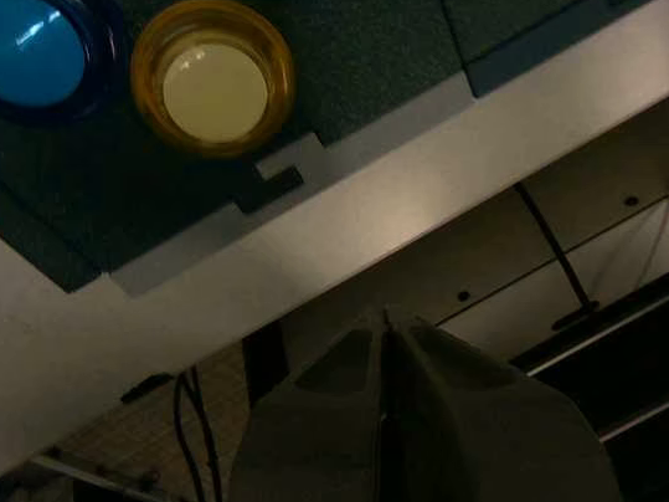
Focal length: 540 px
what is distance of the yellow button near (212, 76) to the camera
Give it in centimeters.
10.6 cm.

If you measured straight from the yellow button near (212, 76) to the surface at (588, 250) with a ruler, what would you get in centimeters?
37.0 cm.

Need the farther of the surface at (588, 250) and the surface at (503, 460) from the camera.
The surface at (588, 250).

